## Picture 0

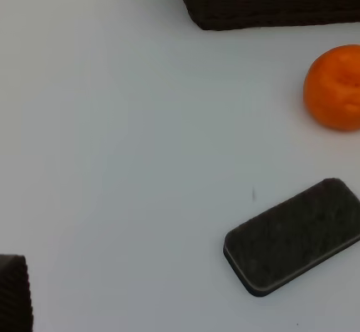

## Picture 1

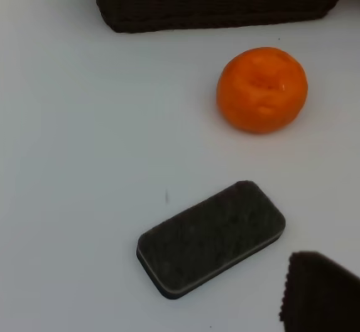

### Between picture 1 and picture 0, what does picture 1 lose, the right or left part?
Left

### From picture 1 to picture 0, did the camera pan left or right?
Left

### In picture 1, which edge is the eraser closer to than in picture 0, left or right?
Left

